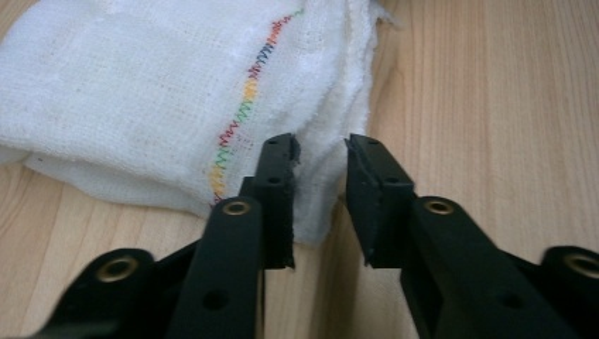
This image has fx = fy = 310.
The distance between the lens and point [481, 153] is 12.0 centimetres.
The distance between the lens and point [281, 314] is 10.1 centimetres.
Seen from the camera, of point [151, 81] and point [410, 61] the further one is point [410, 61].
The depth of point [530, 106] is 12.7 centimetres.
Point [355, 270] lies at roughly 10.5 centimetres from the camera.
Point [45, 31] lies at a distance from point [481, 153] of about 18.2 centimetres.
